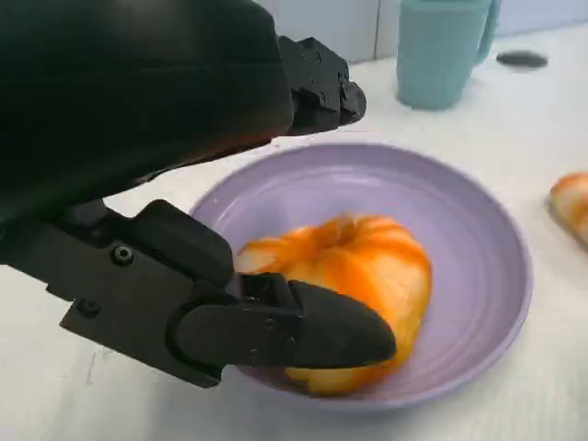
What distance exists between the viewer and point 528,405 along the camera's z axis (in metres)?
0.15

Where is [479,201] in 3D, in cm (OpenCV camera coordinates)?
(10.5, -1.2, 21.0)

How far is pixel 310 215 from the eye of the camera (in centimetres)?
24.1

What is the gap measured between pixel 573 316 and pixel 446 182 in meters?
0.10

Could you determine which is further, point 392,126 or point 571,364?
point 392,126

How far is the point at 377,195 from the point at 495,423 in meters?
0.14

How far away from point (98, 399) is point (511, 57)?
49.3 centimetres

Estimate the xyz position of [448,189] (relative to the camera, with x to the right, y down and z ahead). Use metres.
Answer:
(0.094, -0.020, 0.227)

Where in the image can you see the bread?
(359, 266)

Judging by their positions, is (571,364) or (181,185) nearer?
(571,364)

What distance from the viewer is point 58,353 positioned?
0.627 feet

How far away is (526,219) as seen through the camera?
229 mm

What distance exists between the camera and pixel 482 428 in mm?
147

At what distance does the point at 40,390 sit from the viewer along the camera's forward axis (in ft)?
0.58

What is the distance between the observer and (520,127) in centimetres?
30.8

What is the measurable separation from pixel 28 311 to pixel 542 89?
0.46 metres

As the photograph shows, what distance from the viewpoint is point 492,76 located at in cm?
37.6
